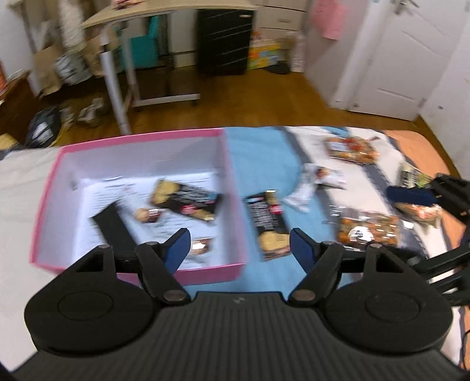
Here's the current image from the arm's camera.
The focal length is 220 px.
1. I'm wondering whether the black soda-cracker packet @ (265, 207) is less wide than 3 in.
yes
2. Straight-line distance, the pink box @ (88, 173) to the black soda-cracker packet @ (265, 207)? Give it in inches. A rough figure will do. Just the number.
13
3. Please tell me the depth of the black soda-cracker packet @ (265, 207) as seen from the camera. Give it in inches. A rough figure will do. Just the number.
15
